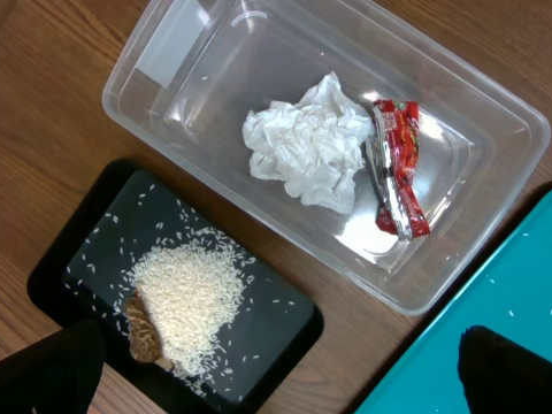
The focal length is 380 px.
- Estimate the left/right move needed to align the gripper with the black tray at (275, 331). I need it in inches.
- 0.4 inches left.
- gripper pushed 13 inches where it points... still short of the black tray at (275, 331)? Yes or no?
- No.
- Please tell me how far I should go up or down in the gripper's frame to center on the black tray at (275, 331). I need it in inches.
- 9.0 inches down.
